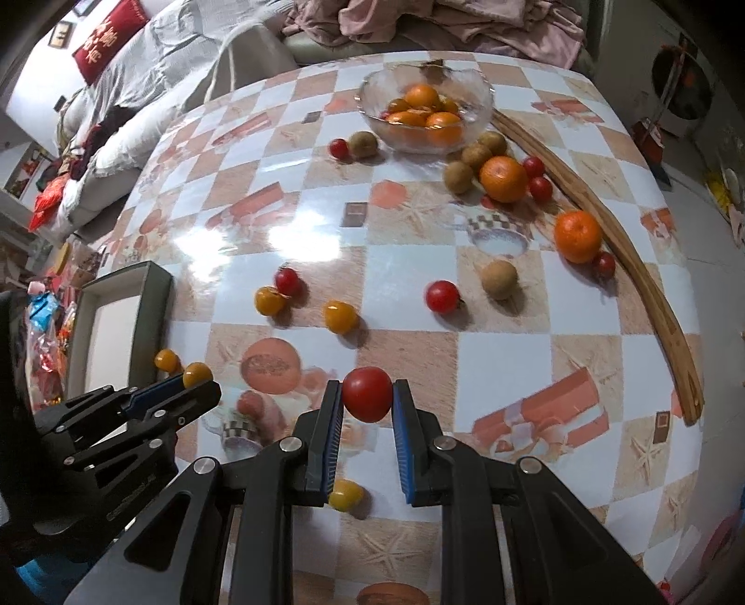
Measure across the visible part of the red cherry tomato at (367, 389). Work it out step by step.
Actual size ≈ 2.4 cm
Endpoints: (367, 366), (367, 422)
Apparent size = 422 - 366 = 56 px
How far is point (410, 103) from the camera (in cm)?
22.1
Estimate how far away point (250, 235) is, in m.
0.240
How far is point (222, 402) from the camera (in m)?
0.200
